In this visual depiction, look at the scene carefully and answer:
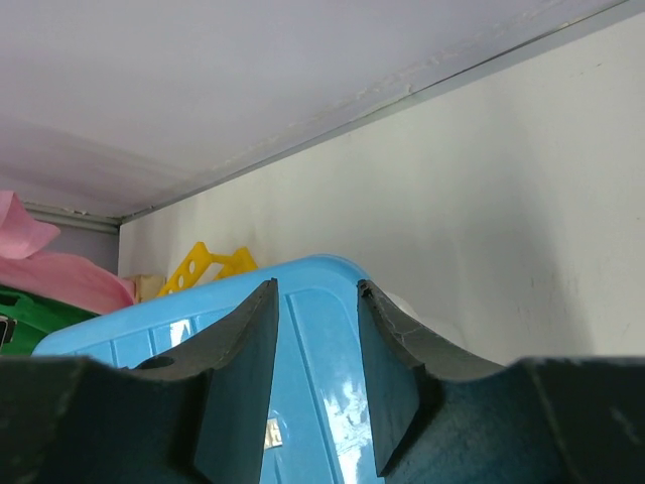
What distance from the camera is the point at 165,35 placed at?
398 mm

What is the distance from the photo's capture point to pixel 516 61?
0.428 m

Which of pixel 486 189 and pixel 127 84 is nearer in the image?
pixel 486 189

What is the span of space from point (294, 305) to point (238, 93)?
0.327m

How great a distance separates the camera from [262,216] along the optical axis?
625 mm

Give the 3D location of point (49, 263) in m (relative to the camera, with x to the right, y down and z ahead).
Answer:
(-0.415, 0.031, 0.593)

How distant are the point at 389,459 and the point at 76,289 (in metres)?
0.689

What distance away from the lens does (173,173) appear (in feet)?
2.293

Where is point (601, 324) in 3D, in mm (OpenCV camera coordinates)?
(251, 73, 351)

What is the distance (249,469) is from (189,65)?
45.1cm

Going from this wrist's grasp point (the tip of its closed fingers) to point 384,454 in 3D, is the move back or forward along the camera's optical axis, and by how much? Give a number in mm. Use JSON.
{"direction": "back", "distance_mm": 56}

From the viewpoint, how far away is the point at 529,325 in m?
0.384

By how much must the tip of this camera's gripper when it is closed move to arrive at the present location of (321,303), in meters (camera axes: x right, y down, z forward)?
(0.002, 0.025, 0.128)

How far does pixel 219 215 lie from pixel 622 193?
562mm

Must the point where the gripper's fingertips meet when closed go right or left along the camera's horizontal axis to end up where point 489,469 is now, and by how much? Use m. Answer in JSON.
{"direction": "right", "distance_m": 0.021}

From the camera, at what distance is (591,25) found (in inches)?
15.39

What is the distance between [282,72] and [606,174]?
1.169 ft

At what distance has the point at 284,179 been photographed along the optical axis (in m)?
0.608

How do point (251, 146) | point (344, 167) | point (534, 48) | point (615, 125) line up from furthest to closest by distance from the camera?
point (251, 146) → point (344, 167) → point (534, 48) → point (615, 125)

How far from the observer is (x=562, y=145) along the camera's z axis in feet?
1.280

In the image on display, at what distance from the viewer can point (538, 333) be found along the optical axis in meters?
0.378

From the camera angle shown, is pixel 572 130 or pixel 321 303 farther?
pixel 572 130

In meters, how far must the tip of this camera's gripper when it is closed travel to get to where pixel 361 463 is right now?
0.167

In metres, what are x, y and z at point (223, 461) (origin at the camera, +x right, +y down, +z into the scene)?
(-0.019, 0.042, 0.074)

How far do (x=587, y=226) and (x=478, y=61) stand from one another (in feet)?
0.742

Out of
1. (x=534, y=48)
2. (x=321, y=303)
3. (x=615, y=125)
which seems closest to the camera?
(x=321, y=303)
